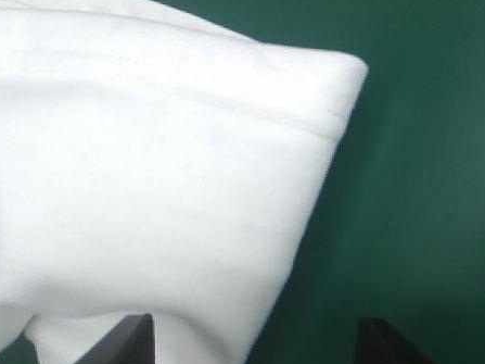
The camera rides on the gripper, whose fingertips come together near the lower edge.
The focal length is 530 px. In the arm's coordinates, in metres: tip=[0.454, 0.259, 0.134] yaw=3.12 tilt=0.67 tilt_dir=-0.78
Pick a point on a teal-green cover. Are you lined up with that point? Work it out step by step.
Teal-green cover: pixel (466, 197)
Where the gripper would land if lowered vertically: (325, 332)
Gap right in the image ≈ 0.040 m
Gap up in the image ≈ 0.039 m
Image right, in the arm's axes = (cos(yaw), sin(yaw)) = (cos(3.12), sin(3.12)) = (-1.000, 0.022)
Image up, in the arm's axes = (-sin(yaw), cos(yaw)) = (-0.022, -1.000)
Move = gap right × image right + gap up × image up = 0.040 × (-1.000, 0.022) + 0.039 × (-0.022, -1.000) = (-0.041, -0.038) m
Goal = tip + move = (0.454, 0.259) + (-0.041, -0.038) = (0.413, 0.221) m
Length of the move = √((-0.041)² + (-0.038)²) = 0.056 m
Lined up (within 0.02 m)? 0.056 ≥ 0.02, so no
